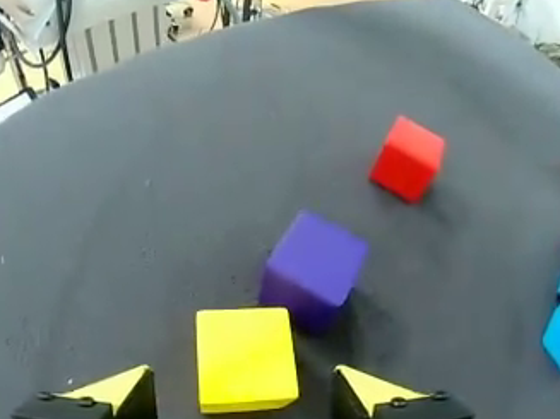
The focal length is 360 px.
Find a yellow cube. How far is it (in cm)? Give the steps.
Pixel: (245, 354)
Edges: (197, 363), (295, 355)
Size in pixels = sqrt((295 - 197)**2 + (363 - 355)**2) = 98 px
True size ~ 3.0 cm
Distance = focal length * true size / size in pixels = 360 * 3.0 / 98 = 11.0 cm
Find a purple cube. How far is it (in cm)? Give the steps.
Pixel: (315, 267)
Edges: (271, 252), (352, 293)
Size in pixels = sqrt((352 - 271)**2 + (293 - 252)**2) = 91 px
True size ~ 3.2 cm
Distance = focal length * true size / size in pixels = 360 * 3.2 / 91 = 12.7 cm
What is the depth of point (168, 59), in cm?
24.7
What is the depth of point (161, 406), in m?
0.12
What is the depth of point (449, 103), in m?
0.26
